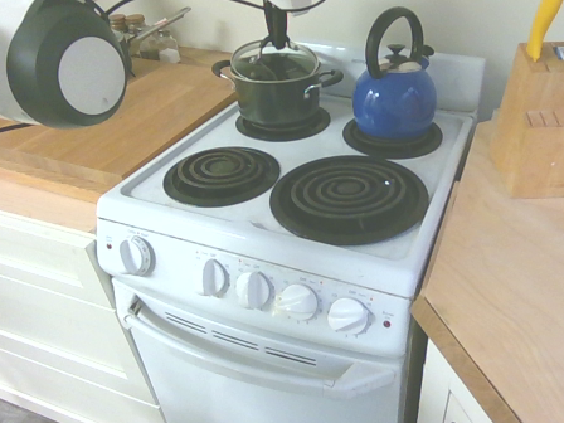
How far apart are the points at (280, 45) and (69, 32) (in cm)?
54.1
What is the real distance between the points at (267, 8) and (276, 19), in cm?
3.2
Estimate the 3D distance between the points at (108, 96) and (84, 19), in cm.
6.6
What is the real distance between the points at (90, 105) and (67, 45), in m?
0.05
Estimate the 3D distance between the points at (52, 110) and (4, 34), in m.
0.07
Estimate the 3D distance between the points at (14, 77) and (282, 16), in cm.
54.6
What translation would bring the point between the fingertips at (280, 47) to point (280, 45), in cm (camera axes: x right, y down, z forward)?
0.2, 0.1, -1.2
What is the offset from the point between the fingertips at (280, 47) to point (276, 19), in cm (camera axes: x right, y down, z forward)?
0.1, -3.2, -6.0
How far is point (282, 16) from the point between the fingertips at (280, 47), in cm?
6.9
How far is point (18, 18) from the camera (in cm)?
39.6
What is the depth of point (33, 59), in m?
0.38
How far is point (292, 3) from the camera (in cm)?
77.2
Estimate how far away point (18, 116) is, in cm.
42.7
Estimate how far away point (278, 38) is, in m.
0.90
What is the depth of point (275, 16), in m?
0.86
